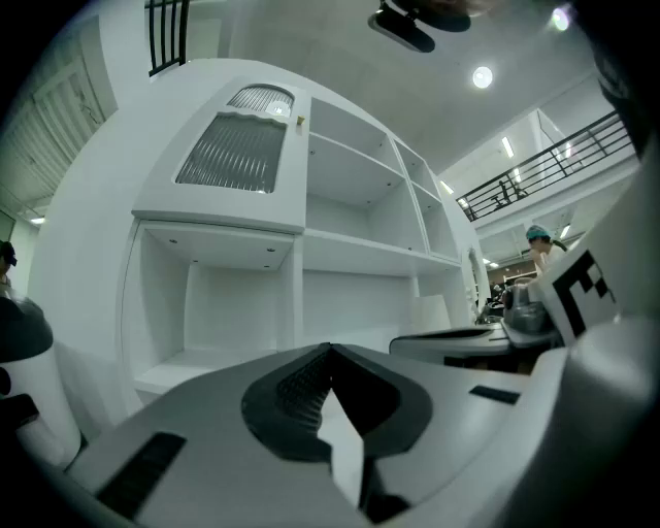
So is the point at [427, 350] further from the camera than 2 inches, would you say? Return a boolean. True
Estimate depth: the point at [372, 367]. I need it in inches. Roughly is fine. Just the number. 3
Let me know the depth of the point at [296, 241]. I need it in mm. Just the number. 289
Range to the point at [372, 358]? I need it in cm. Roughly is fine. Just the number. 8
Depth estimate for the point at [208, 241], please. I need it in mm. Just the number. 255
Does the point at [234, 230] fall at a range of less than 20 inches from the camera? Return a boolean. True
